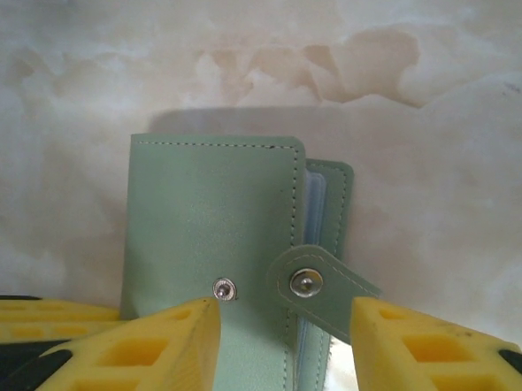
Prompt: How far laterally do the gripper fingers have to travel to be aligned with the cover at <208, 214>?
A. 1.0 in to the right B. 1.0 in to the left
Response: B

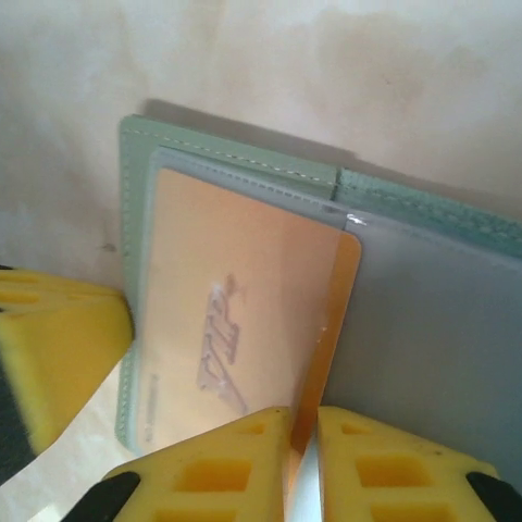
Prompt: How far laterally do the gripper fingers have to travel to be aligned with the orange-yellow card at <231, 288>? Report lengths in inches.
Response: 0.7 in to the left

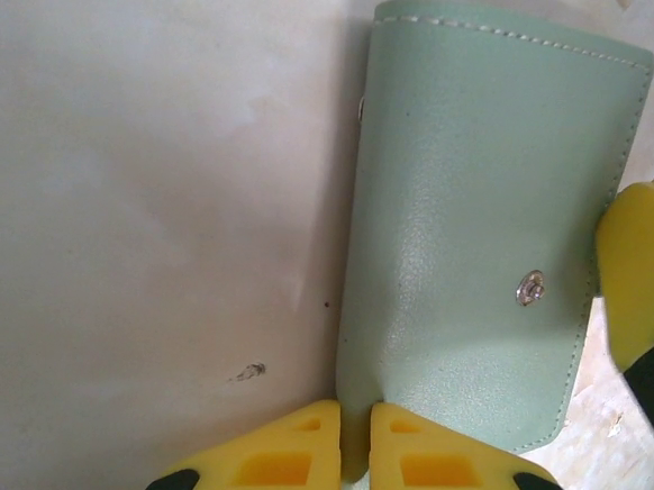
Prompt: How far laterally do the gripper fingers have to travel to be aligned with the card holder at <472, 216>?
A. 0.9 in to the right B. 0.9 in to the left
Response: A

